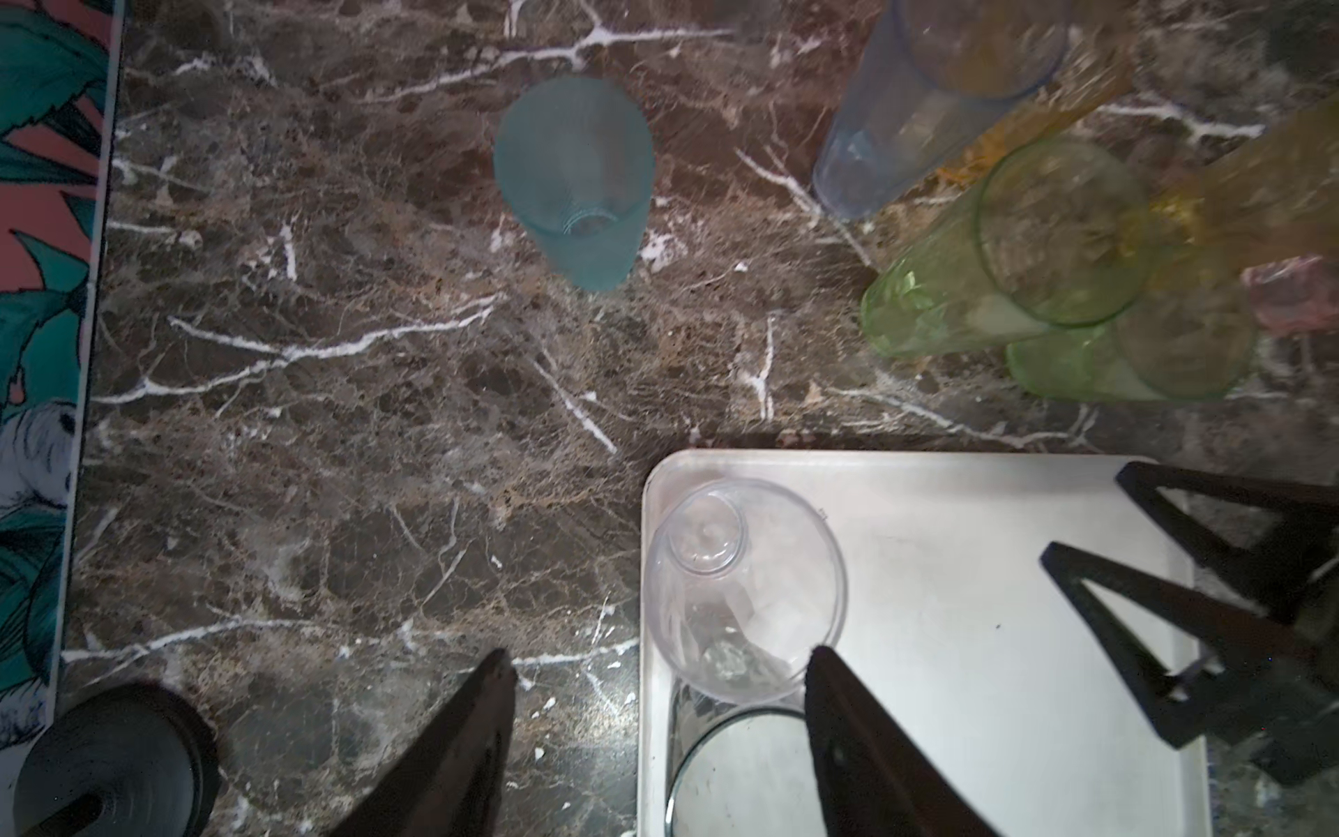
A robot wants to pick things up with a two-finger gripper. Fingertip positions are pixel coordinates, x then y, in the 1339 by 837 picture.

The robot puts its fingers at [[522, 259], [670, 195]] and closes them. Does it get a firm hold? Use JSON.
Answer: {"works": true}

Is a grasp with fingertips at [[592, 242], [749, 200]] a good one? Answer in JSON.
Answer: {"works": false, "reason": "finger_hits_object"}

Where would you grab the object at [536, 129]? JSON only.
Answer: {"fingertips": [[501, 207], [659, 167]]}

